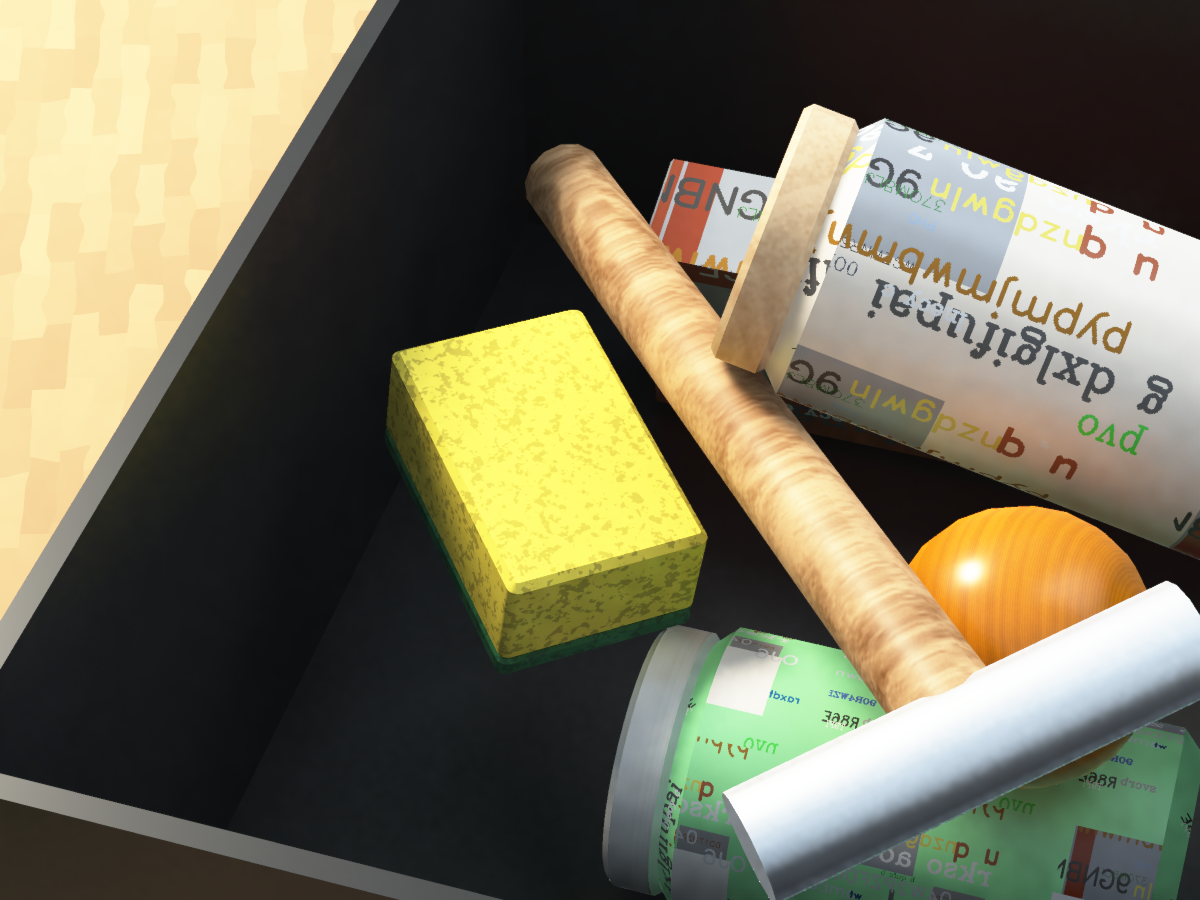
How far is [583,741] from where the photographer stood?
0.810m

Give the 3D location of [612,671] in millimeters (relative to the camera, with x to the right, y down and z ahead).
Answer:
(4, 65, 828)

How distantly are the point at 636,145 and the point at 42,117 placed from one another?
0.231 meters

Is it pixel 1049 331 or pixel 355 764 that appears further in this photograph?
pixel 355 764

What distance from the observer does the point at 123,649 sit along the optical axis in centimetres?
67.9

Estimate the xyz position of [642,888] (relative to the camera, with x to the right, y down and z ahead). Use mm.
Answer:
(11, 116, 741)

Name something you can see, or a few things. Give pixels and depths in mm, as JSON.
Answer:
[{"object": "jar", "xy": [979, 321], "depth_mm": 683}, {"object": "hammer", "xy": [860, 591], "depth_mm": 651}]

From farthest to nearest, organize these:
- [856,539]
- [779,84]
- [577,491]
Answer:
1. [779,84]
2. [577,491]
3. [856,539]

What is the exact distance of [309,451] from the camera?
0.788 metres

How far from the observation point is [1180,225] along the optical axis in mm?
890

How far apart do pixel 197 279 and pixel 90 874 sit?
1.285ft

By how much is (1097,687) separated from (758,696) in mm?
129

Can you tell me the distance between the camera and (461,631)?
83.9 centimetres

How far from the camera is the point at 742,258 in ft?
2.724

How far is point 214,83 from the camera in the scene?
103.2cm

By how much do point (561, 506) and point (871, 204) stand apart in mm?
113

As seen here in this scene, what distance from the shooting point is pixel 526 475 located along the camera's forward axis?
0.730m

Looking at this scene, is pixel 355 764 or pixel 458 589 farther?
pixel 355 764
